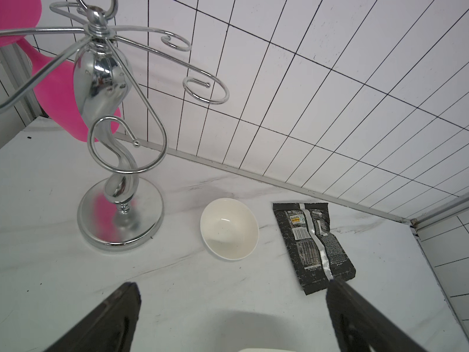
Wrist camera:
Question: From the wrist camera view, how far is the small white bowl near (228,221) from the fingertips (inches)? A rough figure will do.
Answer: 13in.

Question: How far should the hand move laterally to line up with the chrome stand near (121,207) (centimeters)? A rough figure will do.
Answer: Left: 19cm.

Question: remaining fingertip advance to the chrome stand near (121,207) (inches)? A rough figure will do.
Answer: 9in.

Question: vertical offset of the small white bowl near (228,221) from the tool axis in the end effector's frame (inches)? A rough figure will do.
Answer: Down: 7in.

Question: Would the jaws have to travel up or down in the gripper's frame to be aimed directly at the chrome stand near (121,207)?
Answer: Down.

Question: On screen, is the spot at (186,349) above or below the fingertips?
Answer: Below.

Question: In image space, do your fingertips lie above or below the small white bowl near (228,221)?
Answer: Below.

